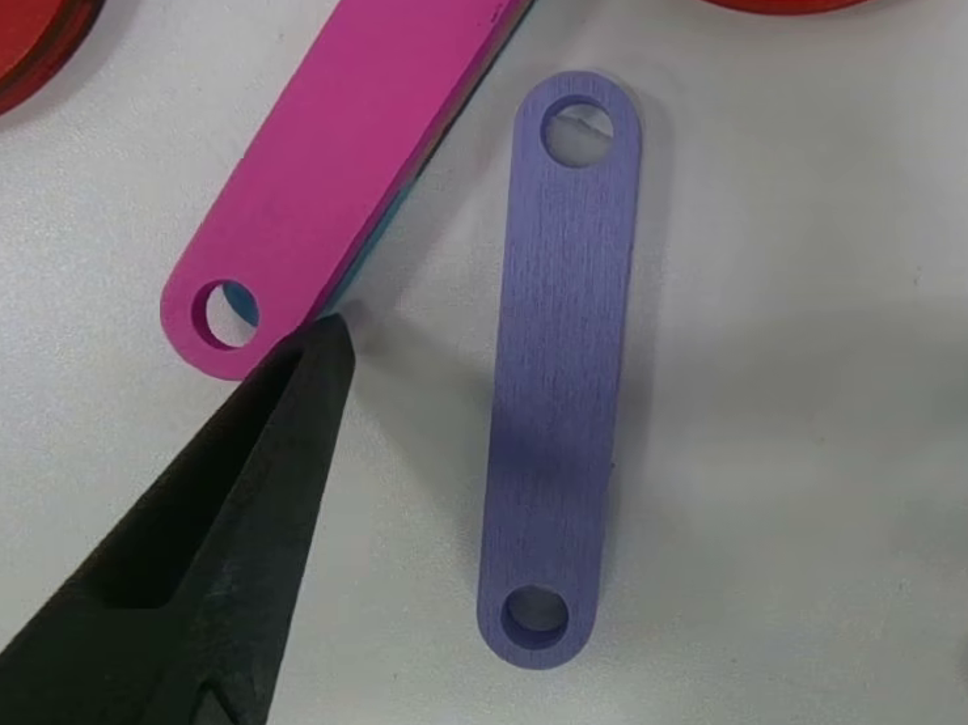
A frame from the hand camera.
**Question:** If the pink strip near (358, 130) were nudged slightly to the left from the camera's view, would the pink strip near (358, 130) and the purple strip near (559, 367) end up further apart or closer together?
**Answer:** further apart

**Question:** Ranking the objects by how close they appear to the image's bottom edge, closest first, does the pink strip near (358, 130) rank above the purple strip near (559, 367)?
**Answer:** no

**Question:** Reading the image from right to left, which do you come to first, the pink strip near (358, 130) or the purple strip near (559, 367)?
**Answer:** the purple strip

